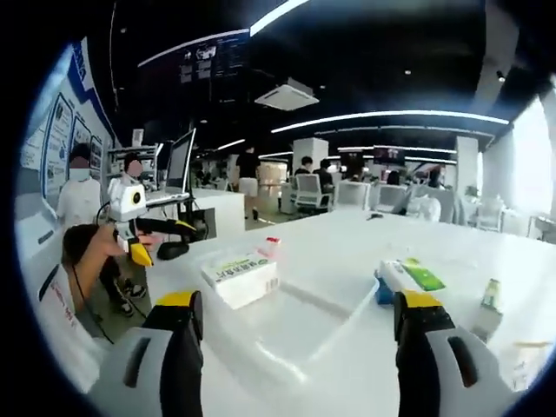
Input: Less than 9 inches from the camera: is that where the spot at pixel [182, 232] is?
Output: No.
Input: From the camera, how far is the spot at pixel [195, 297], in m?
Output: About 0.089 meters from the camera.
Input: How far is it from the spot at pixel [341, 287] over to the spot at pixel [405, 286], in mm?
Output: They're about 132 millimeters apart.
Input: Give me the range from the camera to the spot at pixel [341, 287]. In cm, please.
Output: I'd estimate 32.0 centimeters.
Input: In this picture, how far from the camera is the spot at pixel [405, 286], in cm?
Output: Estimated at 21.5 centimeters.
